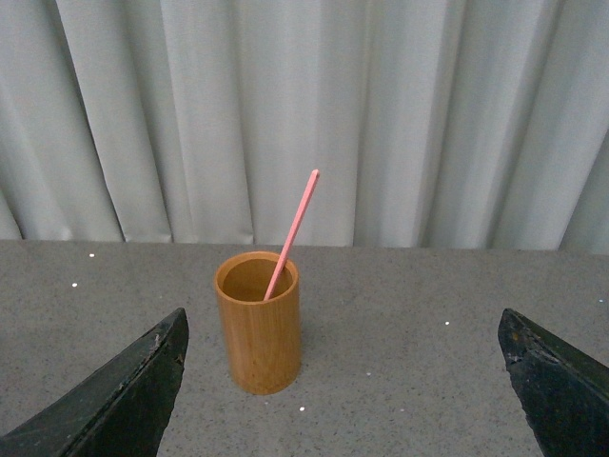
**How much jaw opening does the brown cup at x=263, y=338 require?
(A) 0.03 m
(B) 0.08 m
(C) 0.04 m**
B

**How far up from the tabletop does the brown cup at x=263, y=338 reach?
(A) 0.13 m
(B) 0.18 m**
A

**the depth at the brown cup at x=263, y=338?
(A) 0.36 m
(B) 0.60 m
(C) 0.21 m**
A

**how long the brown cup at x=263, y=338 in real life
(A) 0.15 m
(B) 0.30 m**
A

